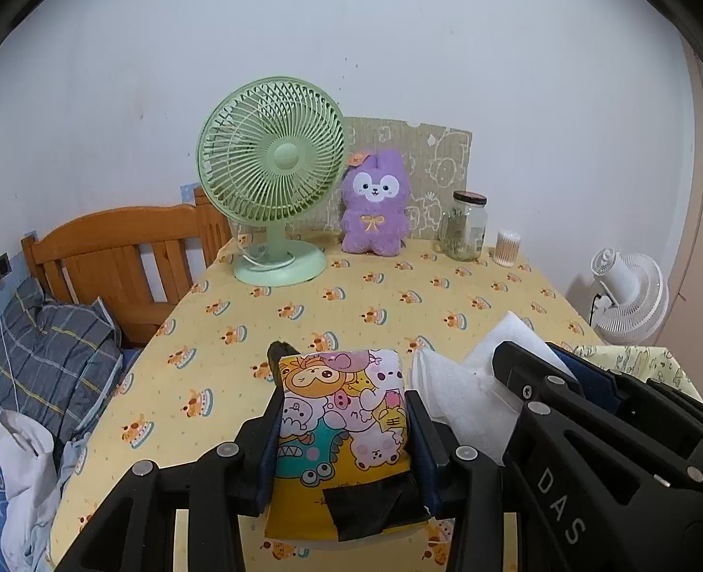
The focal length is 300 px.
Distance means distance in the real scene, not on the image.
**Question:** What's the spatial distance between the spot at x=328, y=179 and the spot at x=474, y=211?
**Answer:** 30.9 cm

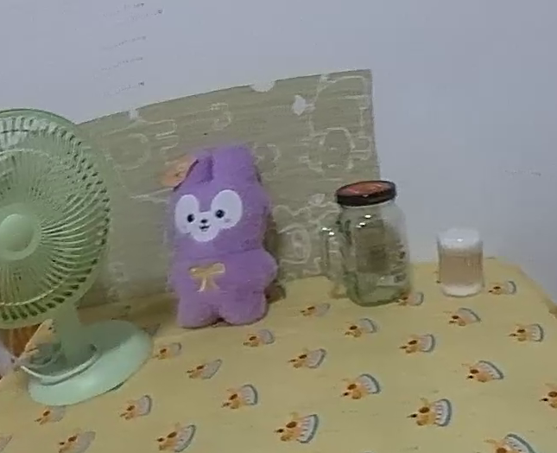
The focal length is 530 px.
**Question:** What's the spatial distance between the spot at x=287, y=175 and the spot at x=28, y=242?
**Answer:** 36.3 cm

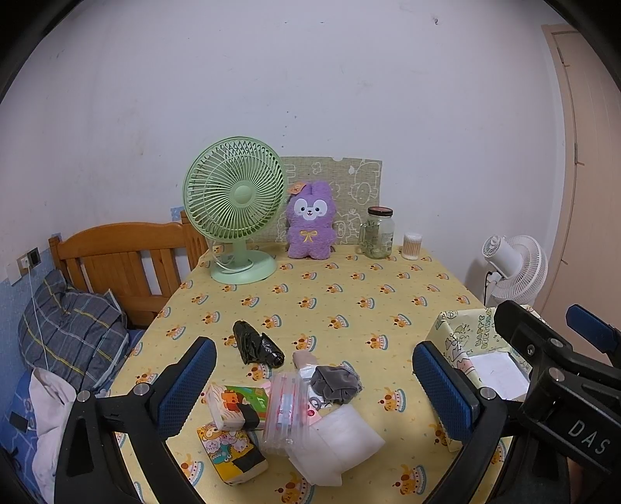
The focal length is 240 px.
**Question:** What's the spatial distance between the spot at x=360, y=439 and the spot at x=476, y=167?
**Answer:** 90.6 cm

